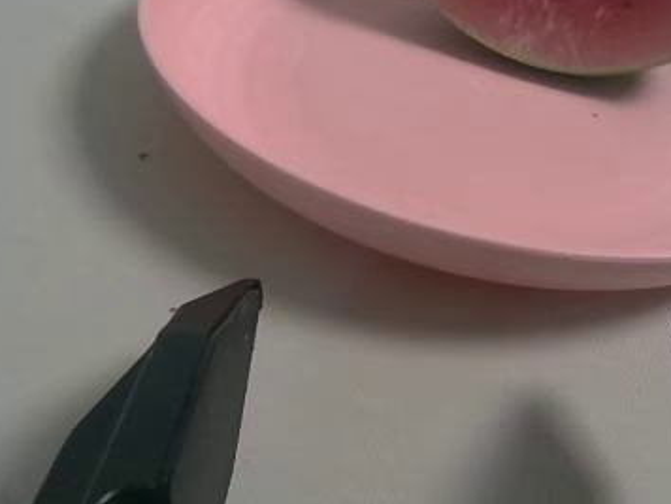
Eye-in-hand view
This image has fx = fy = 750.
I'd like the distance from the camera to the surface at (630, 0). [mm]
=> 208 mm.
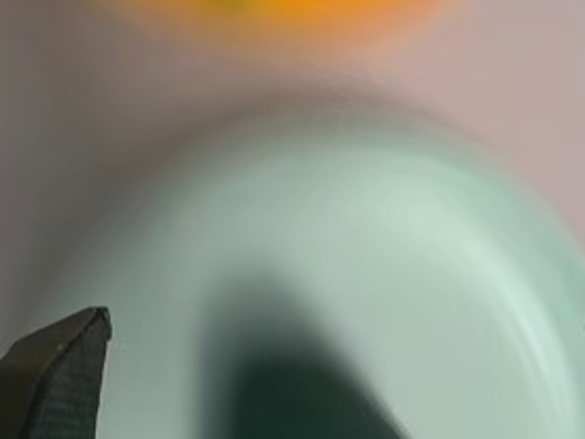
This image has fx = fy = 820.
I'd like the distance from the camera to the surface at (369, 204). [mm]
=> 225 mm.
